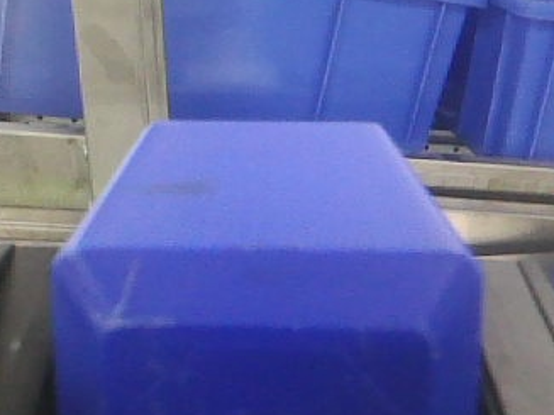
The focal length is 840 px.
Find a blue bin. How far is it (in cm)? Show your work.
Location: (268, 336)
Endpoints: (56, 347), (480, 347)
Size in the image = 480 - 56 = 424 px
Physical size ≈ 4.1 cm
Distance = focal length · physical size / size in the image = 840 · 4.1 / 424 = 8.1 cm
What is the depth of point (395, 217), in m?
0.087
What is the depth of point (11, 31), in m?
0.678
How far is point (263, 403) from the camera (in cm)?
7.7
